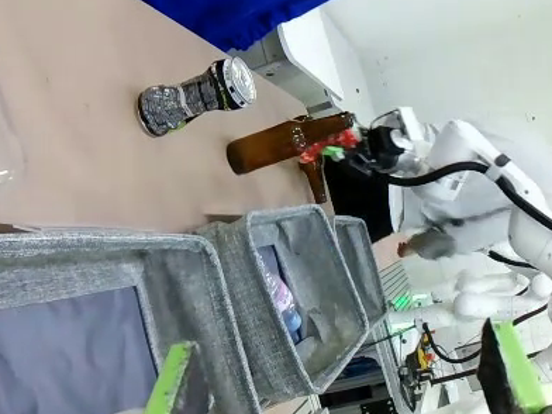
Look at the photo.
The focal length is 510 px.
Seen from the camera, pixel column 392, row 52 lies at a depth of 331 centimetres.
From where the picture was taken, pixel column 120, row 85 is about 55 centimetres away.
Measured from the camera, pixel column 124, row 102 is 55 centimetres away.
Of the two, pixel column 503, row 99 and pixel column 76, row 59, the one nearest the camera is pixel column 76, row 59.
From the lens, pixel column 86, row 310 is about 41 centimetres away.
